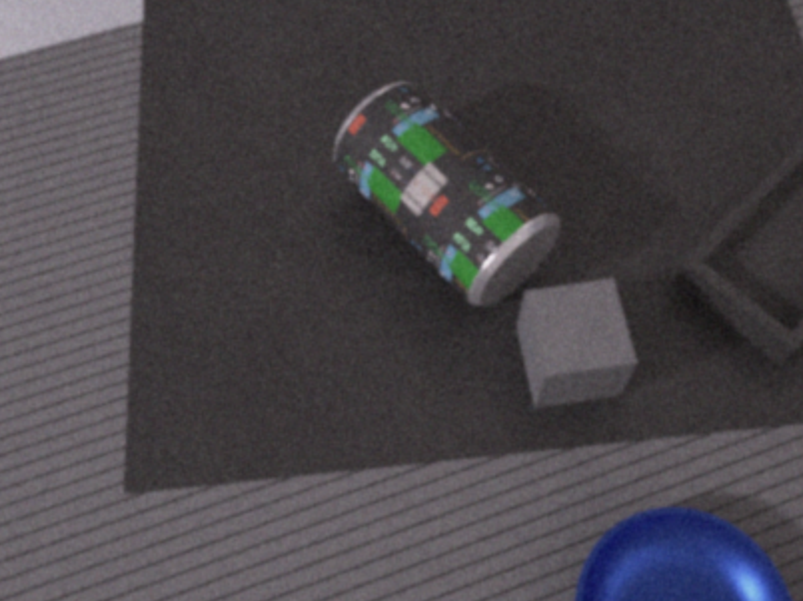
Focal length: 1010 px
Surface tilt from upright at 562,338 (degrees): 90 deg
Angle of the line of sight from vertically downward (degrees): 25 deg
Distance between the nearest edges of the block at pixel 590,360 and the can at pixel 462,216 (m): 0.016 meters
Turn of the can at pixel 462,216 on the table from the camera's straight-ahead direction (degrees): 39 deg
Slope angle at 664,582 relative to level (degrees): 0 deg
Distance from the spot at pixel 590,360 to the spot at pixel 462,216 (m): 0.097 meters
